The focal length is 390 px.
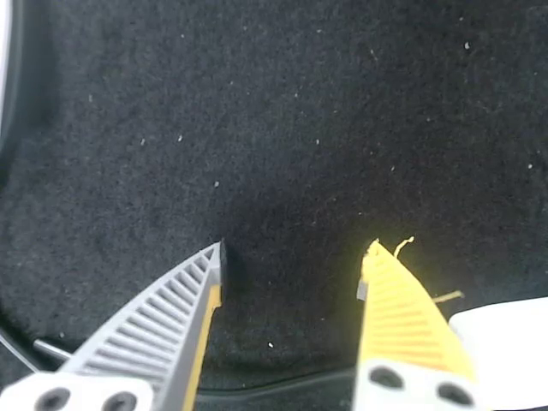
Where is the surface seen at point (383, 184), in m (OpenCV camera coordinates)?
(0.039, -0.005, 0.128)

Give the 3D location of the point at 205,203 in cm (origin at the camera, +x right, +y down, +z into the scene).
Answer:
(-1.8, 0.1, 12.2)

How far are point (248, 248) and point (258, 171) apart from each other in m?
0.025

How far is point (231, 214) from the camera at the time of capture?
4.87 inches

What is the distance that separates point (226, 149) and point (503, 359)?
0.110 metres

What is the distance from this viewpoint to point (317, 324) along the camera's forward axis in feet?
0.435

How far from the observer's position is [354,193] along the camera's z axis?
12.7 cm

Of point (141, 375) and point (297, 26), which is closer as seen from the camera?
point (141, 375)

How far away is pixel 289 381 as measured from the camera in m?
0.135

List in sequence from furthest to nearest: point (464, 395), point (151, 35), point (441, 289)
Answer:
1. point (441, 289)
2. point (151, 35)
3. point (464, 395)

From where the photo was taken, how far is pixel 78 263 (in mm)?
120

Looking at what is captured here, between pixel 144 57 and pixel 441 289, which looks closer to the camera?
pixel 144 57

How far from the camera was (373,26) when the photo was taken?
0.396 feet

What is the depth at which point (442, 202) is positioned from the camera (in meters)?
0.131

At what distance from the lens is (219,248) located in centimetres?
12.1

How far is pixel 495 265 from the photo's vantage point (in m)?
0.137

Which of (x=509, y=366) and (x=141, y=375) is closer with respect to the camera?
(x=141, y=375)

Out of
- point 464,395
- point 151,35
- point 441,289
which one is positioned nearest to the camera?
point 464,395

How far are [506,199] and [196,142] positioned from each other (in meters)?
0.106

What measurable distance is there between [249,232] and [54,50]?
77mm

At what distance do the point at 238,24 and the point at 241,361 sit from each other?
0.352ft

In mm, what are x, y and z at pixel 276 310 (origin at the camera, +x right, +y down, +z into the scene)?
(4, 37, 130)

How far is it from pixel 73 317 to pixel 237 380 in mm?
57
